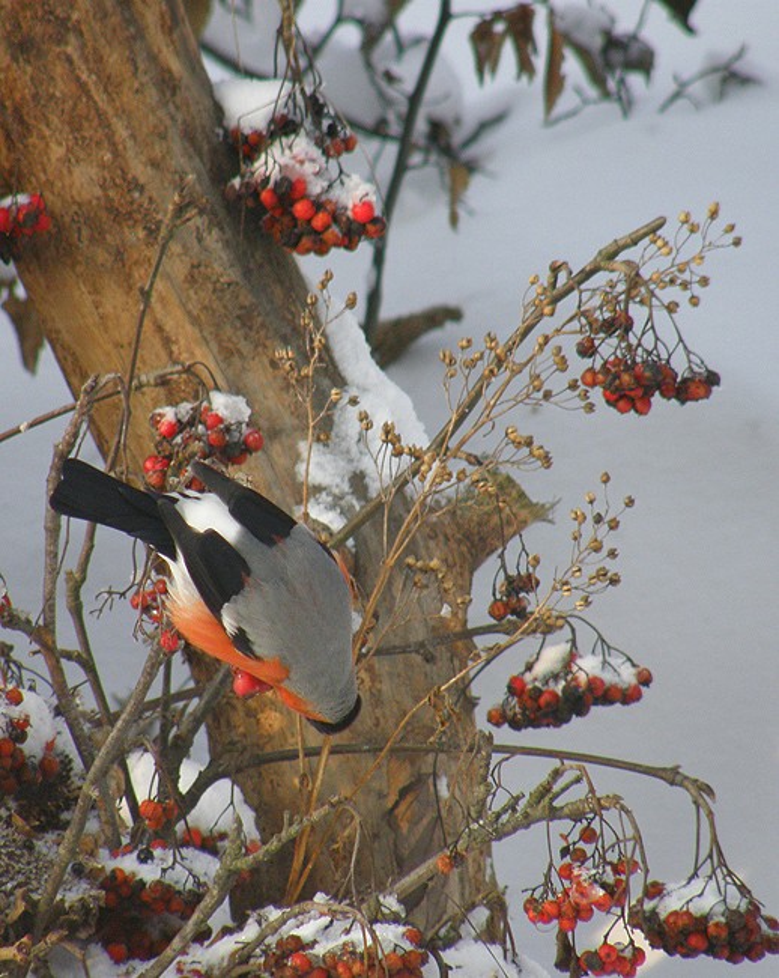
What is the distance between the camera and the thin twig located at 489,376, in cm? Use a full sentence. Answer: The thin twig located at 489,376 appears at a camera distance of 72.7 cm.
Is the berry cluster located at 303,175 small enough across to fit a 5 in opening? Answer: yes
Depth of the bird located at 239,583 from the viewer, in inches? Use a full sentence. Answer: The bird located at 239,583 has a depth from the camera of 28.0 in.
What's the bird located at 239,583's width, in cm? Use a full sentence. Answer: A gripper closing on the bird located at 239,583 needs an opening of about 6.1 cm.
